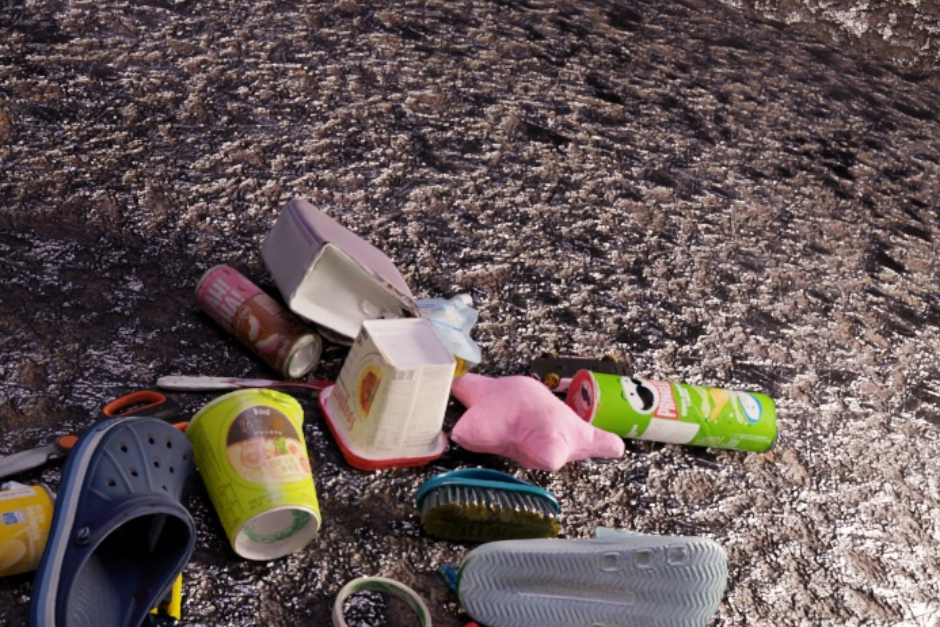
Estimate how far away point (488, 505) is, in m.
1.167
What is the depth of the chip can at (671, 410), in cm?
139.1
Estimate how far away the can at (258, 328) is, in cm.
132.4
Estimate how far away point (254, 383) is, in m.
1.260
